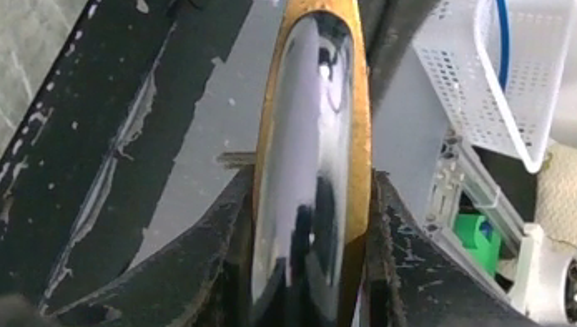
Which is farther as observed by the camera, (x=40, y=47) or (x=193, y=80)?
(x=193, y=80)

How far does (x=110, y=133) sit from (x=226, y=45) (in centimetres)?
13.4

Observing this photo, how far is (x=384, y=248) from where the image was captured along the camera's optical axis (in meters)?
0.100

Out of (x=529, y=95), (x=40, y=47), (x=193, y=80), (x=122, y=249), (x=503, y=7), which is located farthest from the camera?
(x=503, y=7)

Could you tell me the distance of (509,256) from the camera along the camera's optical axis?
1.061 meters

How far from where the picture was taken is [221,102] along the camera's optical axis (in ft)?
1.892

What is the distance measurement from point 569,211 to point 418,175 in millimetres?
937

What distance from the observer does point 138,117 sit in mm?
511

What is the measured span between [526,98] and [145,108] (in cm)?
60.0

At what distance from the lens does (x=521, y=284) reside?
3.385ft

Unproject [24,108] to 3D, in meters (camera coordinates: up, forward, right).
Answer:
(0.034, 0.447, -0.159)

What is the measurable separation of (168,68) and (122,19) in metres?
0.051

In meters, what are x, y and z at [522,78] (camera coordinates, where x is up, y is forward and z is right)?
(0.117, 0.966, 0.326)

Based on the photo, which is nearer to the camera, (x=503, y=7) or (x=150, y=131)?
(x=150, y=131)

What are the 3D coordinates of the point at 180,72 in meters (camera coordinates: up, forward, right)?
(0.069, 0.541, -0.079)

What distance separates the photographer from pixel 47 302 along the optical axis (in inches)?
18.10

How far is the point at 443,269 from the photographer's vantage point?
92 mm

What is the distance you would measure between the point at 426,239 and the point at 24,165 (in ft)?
1.271

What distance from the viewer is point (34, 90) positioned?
0.451 m

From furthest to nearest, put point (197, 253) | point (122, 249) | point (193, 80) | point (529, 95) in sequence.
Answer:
point (529, 95) → point (193, 80) → point (122, 249) → point (197, 253)

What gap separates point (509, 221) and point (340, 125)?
980 mm

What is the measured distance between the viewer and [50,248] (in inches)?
18.17
